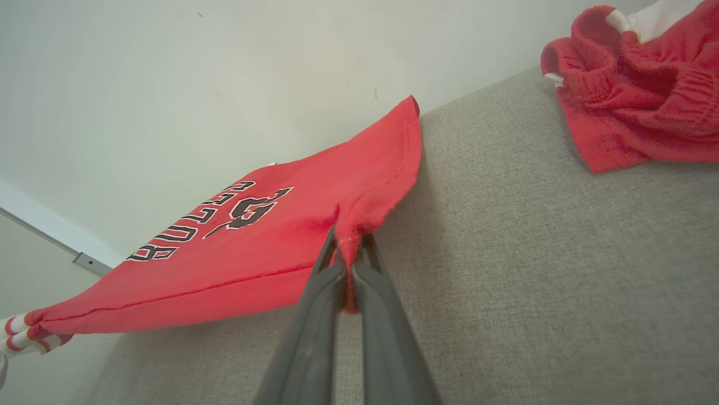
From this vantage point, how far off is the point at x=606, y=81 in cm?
Approximately 14.0cm
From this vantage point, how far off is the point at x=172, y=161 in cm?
Approximately 61.3cm
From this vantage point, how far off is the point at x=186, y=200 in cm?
Approximately 69.6cm
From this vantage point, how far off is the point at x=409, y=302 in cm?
Approximately 15.8cm
